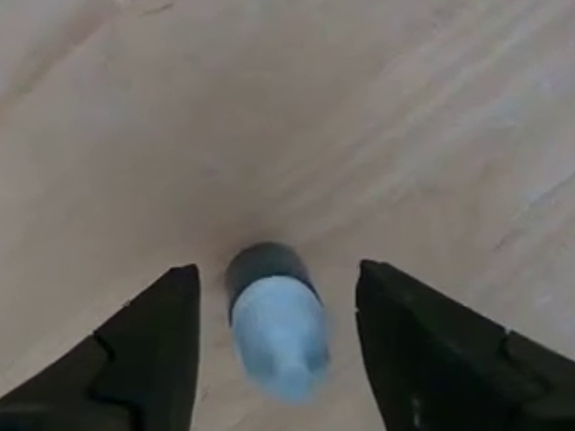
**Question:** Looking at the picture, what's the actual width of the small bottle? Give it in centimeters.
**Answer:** 1.8

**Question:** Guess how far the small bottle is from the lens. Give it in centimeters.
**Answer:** 10.9

